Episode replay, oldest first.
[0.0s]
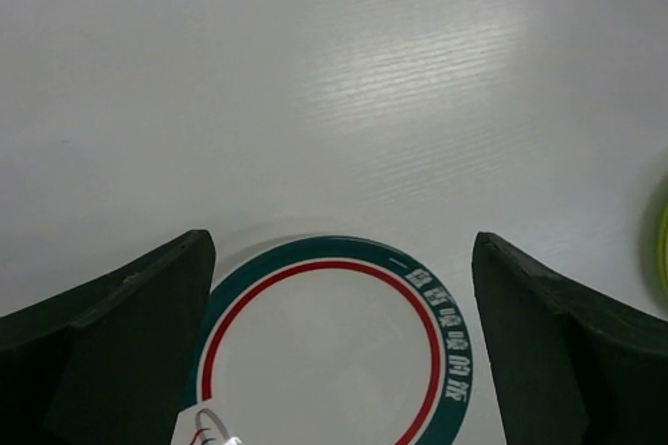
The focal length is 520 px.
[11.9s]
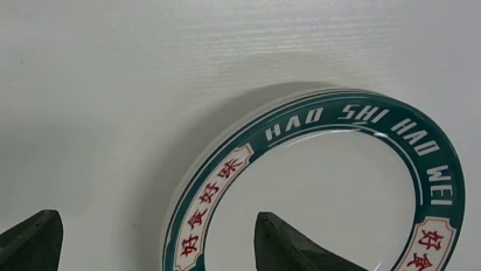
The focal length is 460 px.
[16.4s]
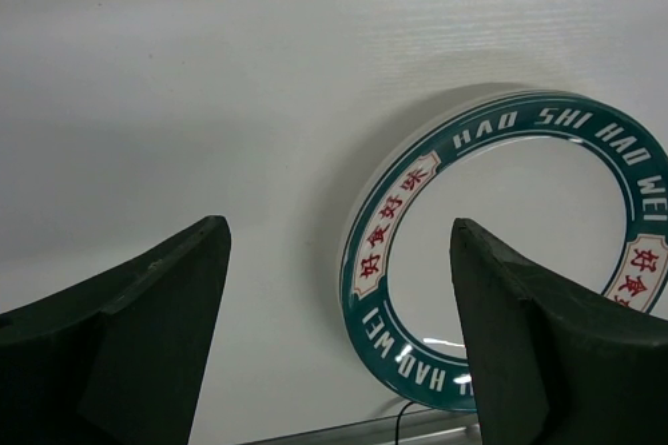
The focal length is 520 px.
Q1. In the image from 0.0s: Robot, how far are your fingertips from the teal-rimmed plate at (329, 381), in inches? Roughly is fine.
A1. 9

